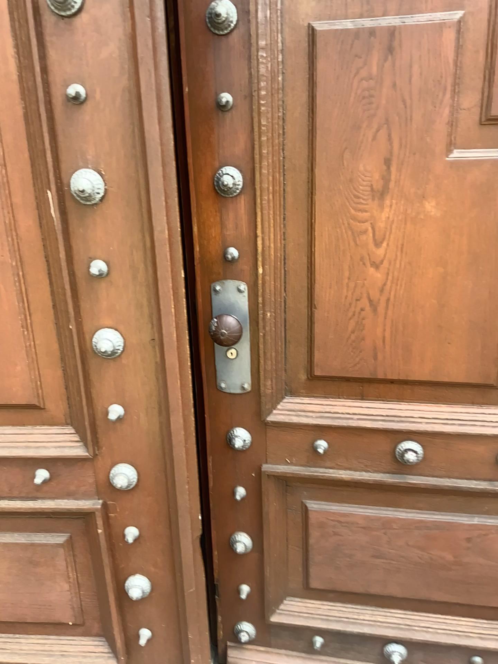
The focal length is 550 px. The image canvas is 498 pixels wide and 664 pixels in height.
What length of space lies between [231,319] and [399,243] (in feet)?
1.28

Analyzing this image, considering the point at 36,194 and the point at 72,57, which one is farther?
the point at 36,194

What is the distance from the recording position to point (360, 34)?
3.35 ft

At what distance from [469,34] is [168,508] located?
1115 mm

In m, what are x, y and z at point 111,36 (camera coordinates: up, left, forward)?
(0.49, 0.23, 0.93)

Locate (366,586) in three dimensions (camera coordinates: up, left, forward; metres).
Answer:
(-0.67, -0.30, 1.41)

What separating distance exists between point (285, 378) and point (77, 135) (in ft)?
2.22

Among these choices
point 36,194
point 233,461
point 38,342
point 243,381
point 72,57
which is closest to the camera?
point 72,57

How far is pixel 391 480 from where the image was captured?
1.30 metres

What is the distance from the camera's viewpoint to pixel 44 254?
1.07 meters

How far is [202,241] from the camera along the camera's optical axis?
47.1 inches

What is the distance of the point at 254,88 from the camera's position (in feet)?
3.53

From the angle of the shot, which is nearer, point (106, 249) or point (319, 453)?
point (106, 249)

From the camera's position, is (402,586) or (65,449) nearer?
(65,449)

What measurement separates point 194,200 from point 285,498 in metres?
0.76

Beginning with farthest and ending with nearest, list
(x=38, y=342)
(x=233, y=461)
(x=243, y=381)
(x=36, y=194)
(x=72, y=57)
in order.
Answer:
1. (x=233, y=461)
2. (x=243, y=381)
3. (x=38, y=342)
4. (x=36, y=194)
5. (x=72, y=57)

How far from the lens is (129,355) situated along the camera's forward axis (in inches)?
43.9

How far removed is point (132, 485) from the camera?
1205mm

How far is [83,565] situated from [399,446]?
796 millimetres

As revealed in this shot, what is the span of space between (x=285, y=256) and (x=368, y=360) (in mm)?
294

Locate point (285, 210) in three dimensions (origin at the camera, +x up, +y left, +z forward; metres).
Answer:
(0.24, -0.08, 1.16)

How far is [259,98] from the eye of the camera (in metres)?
1.08

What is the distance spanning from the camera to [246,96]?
1086mm
